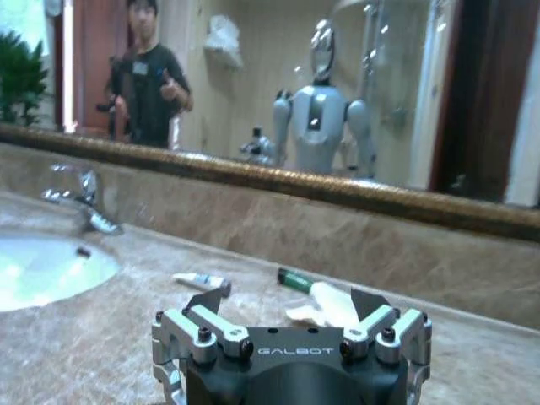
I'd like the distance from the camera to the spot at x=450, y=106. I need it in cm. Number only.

151.3

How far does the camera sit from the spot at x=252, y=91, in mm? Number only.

3211

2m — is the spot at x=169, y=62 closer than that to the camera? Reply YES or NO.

YES

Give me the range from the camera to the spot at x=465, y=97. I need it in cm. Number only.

148.2

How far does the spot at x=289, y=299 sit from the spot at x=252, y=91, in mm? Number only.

2940

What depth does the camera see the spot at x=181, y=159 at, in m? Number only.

0.709

